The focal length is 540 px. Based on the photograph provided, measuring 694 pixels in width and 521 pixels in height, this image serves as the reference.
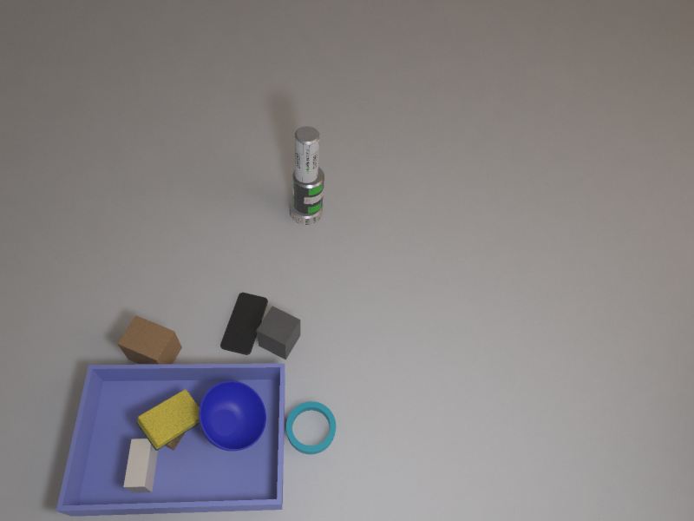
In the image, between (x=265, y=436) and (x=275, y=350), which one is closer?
(x=265, y=436)

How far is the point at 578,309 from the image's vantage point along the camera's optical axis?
1.29m

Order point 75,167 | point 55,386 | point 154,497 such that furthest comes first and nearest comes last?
1. point 75,167
2. point 55,386
3. point 154,497

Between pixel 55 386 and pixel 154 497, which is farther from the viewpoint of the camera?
pixel 55 386

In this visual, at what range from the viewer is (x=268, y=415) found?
43.04 inches

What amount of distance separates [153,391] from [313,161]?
23.10 inches

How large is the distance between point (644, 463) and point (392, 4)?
158.2 centimetres

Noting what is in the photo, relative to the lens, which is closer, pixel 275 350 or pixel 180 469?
pixel 180 469

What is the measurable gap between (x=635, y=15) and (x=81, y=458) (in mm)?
2217

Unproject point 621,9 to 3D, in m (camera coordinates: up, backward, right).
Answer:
(0.919, -1.970, 1.009)

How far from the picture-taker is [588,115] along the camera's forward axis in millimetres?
1652

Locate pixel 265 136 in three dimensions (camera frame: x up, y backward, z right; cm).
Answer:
(34.5, -149.7, -22.6)

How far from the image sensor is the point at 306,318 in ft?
3.99

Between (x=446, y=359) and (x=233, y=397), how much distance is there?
0.47 meters

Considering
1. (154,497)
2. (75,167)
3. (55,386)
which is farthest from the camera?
(75,167)

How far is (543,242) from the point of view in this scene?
138.4 cm

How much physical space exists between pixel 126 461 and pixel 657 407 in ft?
3.66

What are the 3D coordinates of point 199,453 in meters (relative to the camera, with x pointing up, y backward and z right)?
(-0.376, -1.044, -0.288)

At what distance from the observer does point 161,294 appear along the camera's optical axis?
1.22 meters

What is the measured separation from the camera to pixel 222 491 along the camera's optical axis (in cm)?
101.2

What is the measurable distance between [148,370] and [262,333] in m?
0.23

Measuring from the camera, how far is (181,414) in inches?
39.93

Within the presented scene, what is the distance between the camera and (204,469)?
1030 millimetres
